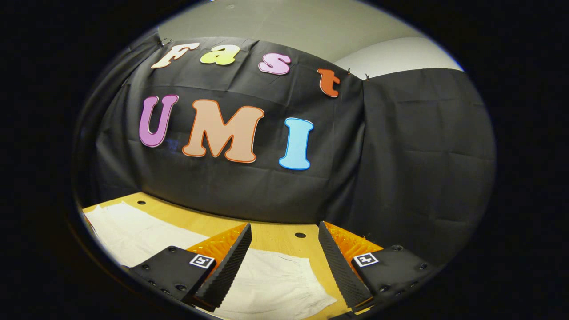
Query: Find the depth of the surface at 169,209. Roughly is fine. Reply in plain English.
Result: From where the picture was taken, the surface at 169,209 is about 493mm away.
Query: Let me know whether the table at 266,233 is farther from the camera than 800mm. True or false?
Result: false
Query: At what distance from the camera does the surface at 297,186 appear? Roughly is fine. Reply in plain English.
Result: Looking through the camera, the surface at 297,186 is about 690mm away.
